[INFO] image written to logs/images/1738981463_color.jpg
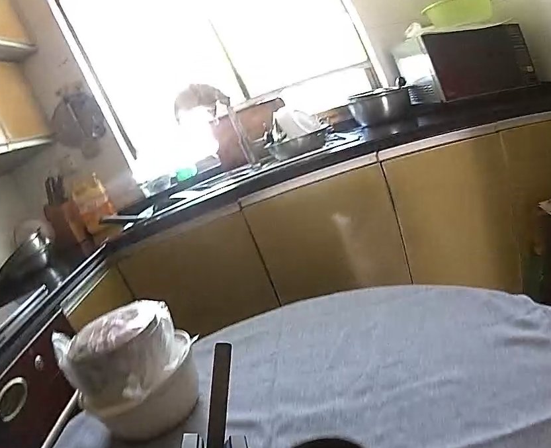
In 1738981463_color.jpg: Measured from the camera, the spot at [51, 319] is 0.775 metres away.
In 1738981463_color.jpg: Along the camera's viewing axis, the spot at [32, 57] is 1.517 metres out.
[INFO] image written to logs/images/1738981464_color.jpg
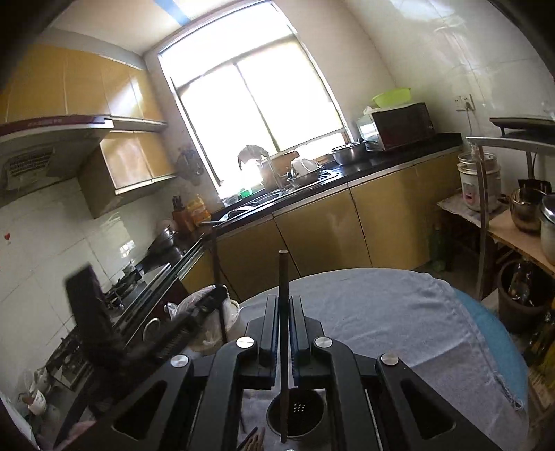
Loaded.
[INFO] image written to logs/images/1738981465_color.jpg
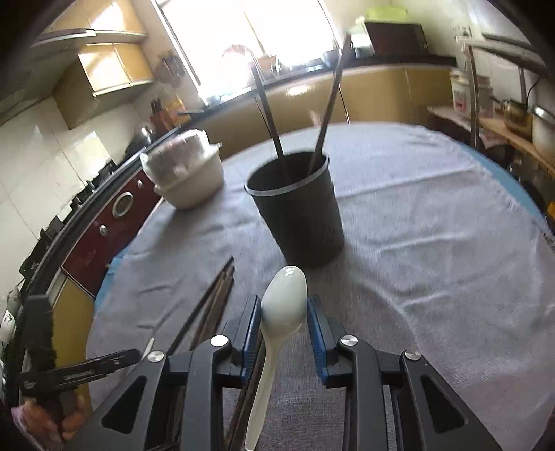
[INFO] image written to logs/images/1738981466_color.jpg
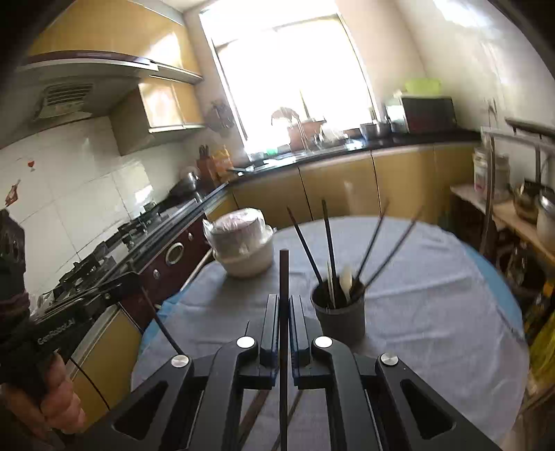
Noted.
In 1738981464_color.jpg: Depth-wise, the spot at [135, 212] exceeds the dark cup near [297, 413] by 1.103 metres.
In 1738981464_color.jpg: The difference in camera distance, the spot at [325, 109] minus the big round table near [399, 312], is 1.006 metres.
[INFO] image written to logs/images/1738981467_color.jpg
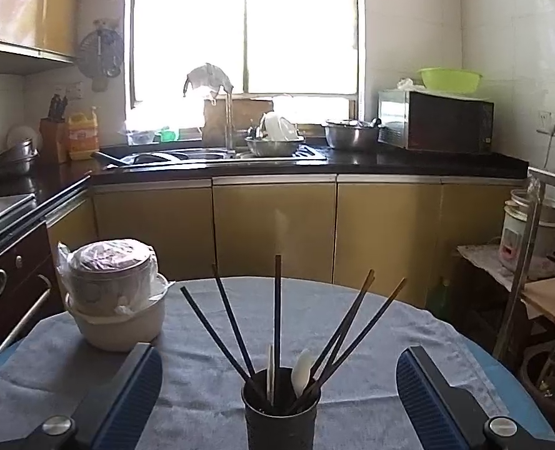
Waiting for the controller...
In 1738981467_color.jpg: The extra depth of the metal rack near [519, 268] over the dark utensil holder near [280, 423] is 0.478 metres.
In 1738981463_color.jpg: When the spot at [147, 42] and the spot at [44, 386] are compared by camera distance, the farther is the spot at [147, 42].
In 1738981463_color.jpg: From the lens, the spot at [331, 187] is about 1.154 metres away.
